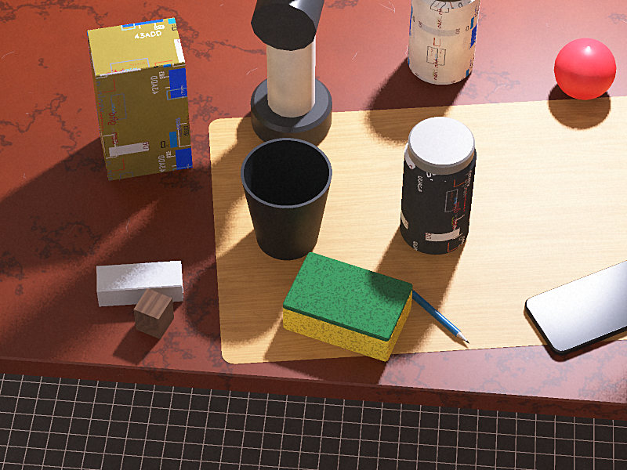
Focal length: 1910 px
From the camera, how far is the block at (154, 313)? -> 1.86 meters
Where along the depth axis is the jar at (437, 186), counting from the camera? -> 1.86 meters
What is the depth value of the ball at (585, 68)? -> 2.03 meters
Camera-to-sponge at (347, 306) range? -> 1.86 meters
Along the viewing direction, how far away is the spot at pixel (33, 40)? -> 2.14 meters
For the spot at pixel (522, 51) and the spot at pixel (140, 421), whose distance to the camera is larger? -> the spot at pixel (140, 421)
